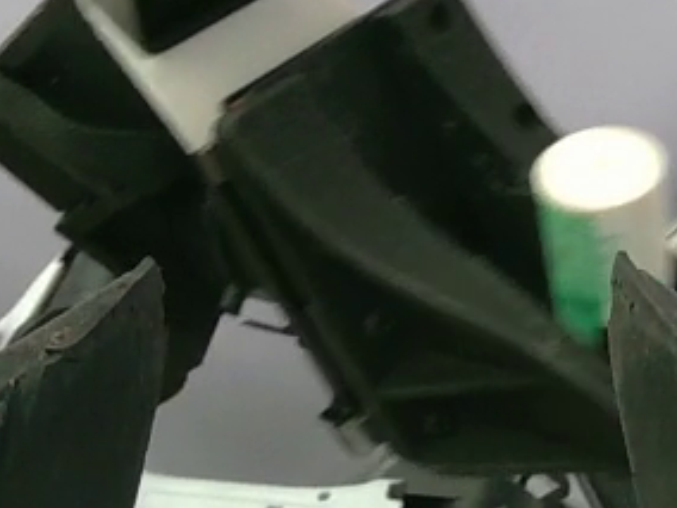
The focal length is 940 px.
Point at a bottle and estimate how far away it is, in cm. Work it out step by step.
Position in the image: (601, 225)
Opposite edges: (541, 244), (665, 223)
Span in pixels = √((665 − 541)² + (244 − 223)²) = 126 px
Real span ≈ 2.4 cm
Depth = focal length × real span ÷ span in pixels = 940 × 2.4 ÷ 126 = 17.9 cm
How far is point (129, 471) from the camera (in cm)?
13.1
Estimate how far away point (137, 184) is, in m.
0.280
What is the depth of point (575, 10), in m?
0.678
